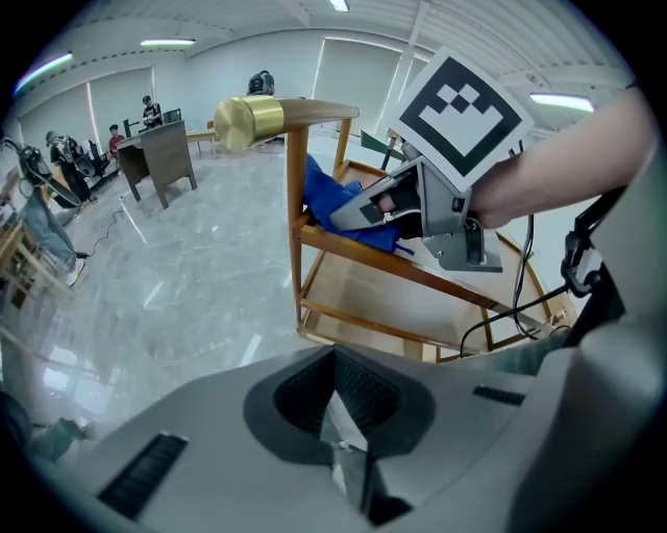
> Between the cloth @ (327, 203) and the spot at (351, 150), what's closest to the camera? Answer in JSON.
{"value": "cloth @ (327, 203)"}
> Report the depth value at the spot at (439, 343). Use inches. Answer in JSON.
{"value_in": 13.4}
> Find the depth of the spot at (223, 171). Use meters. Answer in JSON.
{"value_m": 1.670}
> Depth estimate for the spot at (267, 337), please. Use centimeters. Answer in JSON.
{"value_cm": 66.1}
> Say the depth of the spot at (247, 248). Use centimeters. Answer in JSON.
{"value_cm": 95.8}
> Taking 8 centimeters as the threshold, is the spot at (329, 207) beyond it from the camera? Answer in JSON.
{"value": true}
